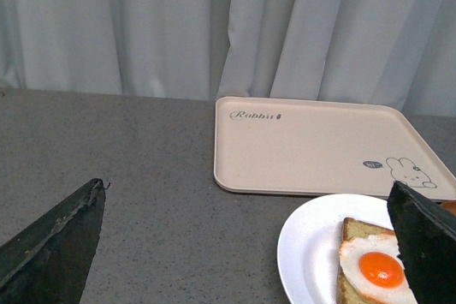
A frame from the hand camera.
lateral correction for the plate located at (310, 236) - right
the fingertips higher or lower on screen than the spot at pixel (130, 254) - higher
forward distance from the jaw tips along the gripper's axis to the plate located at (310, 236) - 0.210 meters
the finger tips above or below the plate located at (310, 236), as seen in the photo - above
